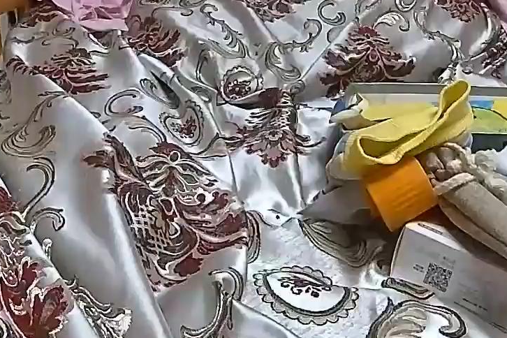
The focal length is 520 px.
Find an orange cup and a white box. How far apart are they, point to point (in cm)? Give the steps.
Orange cup: at (399, 195), depth ≈ 35.3 cm
White box: at (471, 277), depth ≈ 35.0 cm
Difference in the image plane ≈ 7.5 cm
Depth difference = 35.3 - 35.0 = 0.3 cm
Distance = sqrt(difference in the image plane^2 + depth difference^2) = sqrt(7.5^2 + 0.3^2) = 7.5 cm
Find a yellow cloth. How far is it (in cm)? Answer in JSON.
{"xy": [416, 132], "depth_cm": 35.5}
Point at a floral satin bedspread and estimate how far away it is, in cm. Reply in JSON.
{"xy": [116, 186], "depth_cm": 34.3}
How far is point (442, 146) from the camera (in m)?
0.38
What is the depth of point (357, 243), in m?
0.42
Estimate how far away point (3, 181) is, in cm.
33.7
